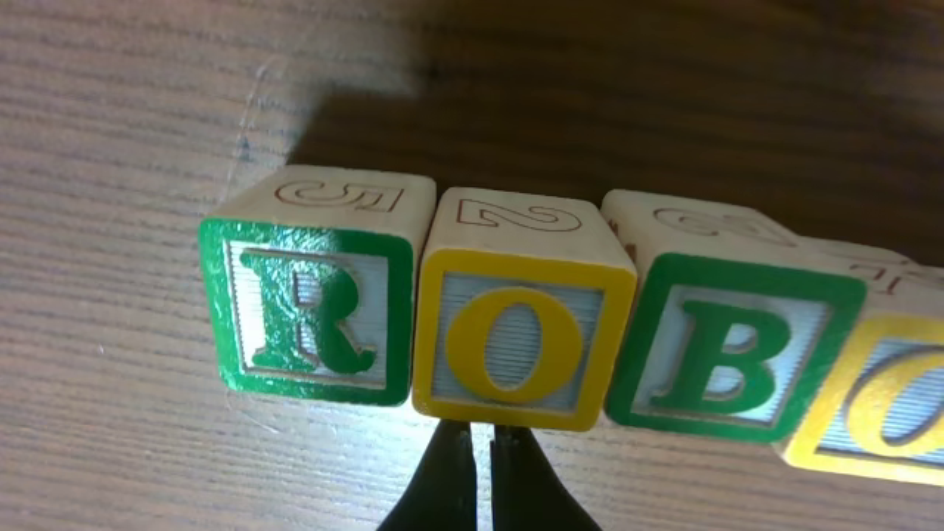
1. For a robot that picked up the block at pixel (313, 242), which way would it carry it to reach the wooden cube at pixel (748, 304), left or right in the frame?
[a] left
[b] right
[b] right
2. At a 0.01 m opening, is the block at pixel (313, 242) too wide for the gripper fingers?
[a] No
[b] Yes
[b] Yes
